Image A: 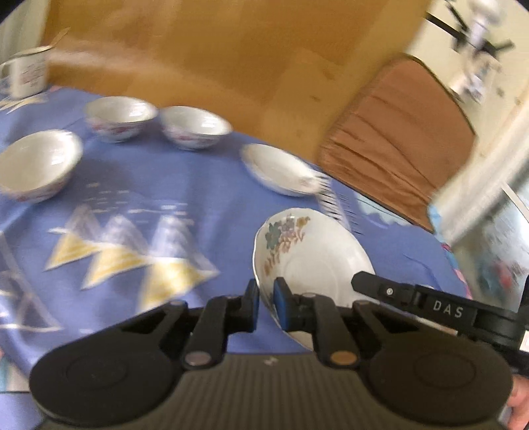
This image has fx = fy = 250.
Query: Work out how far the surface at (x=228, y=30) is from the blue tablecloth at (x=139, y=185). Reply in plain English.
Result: Looks like 322 mm.
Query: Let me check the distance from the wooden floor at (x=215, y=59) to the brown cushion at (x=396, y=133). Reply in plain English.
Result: My estimate is 390 mm.
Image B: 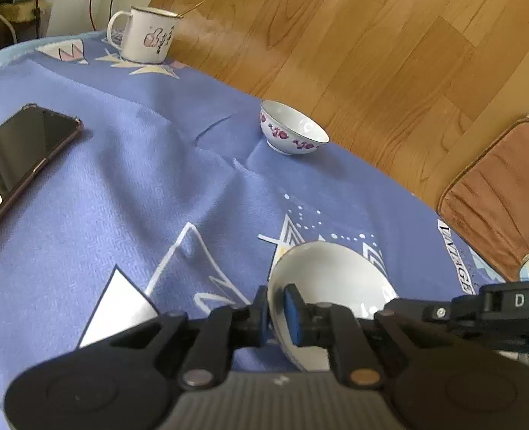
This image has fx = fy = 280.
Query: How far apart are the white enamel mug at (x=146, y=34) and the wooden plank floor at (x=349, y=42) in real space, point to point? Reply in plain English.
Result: Looks like 332 mm.
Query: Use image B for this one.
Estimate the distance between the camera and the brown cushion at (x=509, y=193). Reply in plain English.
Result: Estimated at 440 mm.
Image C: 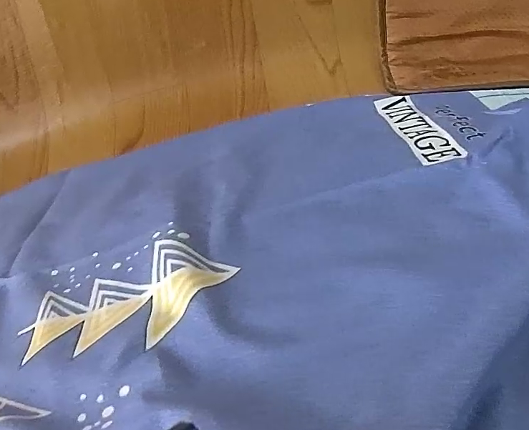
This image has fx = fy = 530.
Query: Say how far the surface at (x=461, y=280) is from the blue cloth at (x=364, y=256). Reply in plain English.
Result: It comes to 57 mm.
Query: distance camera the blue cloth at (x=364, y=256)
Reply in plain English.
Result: Somewhere near 285 mm.
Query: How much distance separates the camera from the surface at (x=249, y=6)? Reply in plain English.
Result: Roughly 572 mm from the viewpoint.
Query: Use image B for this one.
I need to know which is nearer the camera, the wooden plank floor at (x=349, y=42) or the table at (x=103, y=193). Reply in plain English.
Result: the table
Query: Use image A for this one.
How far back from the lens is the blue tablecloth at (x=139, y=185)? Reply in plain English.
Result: 217 mm or so.
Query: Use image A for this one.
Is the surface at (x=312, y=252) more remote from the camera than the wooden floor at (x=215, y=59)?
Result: no
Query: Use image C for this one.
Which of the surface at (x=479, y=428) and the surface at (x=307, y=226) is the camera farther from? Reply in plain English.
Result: The surface at (x=307, y=226) is farther.
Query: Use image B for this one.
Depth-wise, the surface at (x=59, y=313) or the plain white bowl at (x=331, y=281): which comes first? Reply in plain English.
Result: The surface at (x=59, y=313), it seems.
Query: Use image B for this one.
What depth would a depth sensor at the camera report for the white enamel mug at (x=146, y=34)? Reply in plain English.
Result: It's 336 mm away.
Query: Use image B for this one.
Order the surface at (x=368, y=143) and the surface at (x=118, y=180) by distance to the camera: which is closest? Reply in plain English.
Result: Closer: the surface at (x=118, y=180)
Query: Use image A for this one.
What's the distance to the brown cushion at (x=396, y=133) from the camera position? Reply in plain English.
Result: Approximately 447 mm.
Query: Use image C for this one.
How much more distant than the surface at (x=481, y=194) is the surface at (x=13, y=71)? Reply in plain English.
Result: The surface at (x=13, y=71) is 276 mm farther back.
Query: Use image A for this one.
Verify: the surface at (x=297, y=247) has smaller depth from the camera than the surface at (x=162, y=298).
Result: no
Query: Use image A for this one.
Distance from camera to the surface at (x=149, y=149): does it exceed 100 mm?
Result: yes
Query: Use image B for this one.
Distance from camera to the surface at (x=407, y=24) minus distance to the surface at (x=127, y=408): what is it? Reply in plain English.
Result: The surface at (x=407, y=24) is 314 mm farther back.
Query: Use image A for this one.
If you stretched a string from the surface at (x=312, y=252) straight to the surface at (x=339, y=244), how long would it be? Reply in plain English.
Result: About 25 mm.
